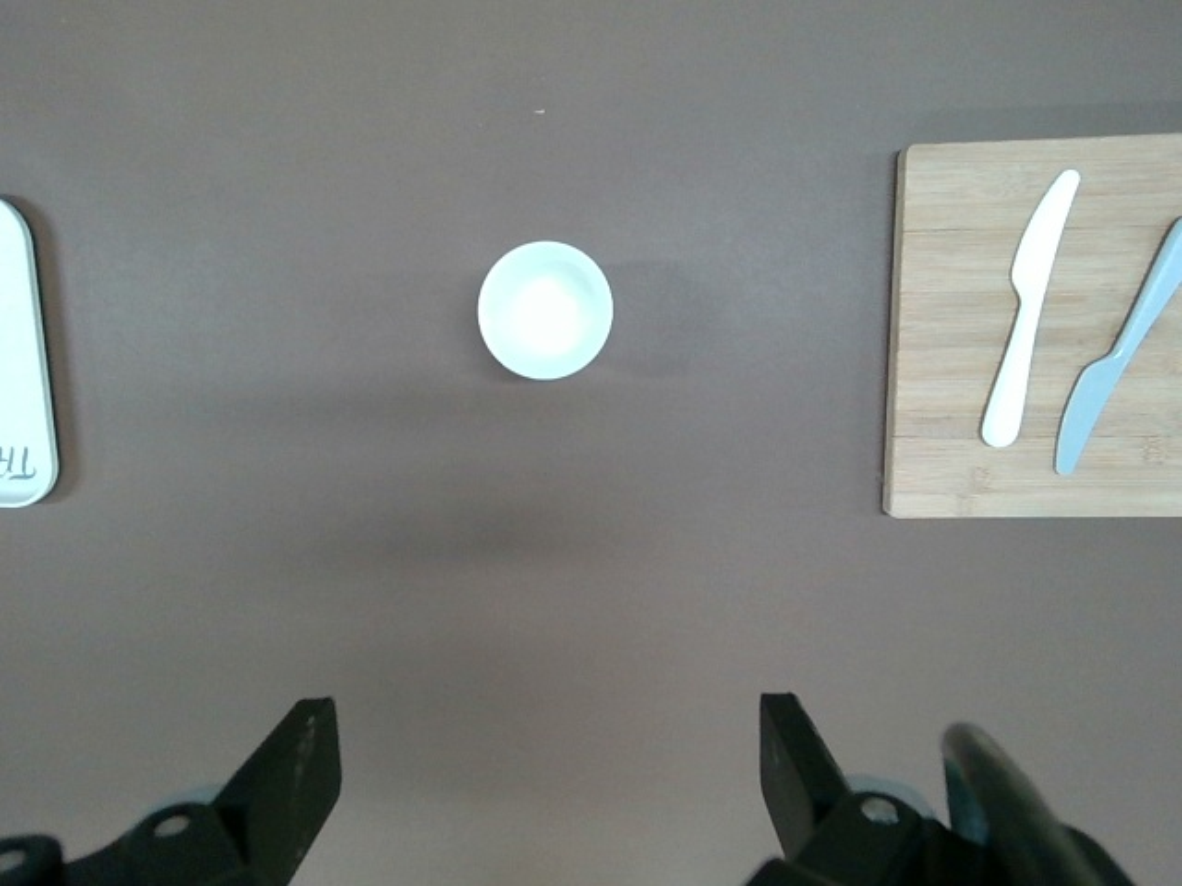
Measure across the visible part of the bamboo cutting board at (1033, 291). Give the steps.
Actual size ≈ 23.8 cm
Opposite edges: (1033, 141), (1033, 515)
Apparent size = 515 − 141 = 374 px
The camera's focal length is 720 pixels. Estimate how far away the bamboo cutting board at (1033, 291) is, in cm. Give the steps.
Depth = focal length × actual size ÷ apparent size = 720 × 23.8 ÷ 374 = 45.8 cm
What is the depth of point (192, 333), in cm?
49.4
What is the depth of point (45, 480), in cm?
51.3
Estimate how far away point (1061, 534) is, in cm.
48.5
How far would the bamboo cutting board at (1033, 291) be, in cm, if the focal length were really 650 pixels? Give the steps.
Depth = focal length × actual size ÷ apparent size = 650 × 23.8 ÷ 374 = 41.4 cm
